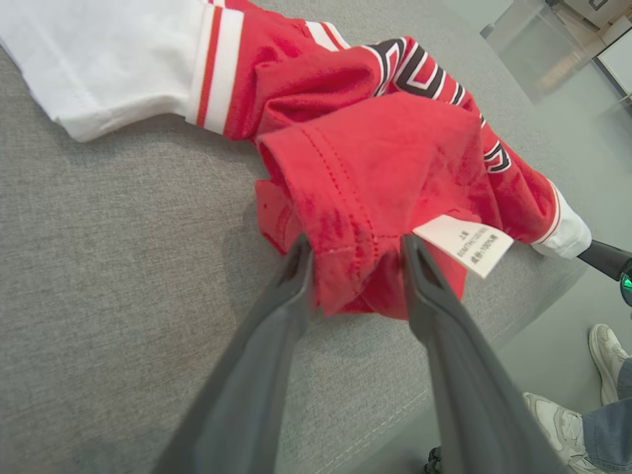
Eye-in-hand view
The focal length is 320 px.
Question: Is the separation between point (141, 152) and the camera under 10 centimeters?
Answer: No.

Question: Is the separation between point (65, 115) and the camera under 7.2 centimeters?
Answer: No.

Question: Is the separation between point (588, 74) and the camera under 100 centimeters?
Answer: No.

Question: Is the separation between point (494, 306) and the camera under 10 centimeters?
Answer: No.

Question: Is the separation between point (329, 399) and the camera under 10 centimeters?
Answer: No.

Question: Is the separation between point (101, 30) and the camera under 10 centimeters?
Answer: No.

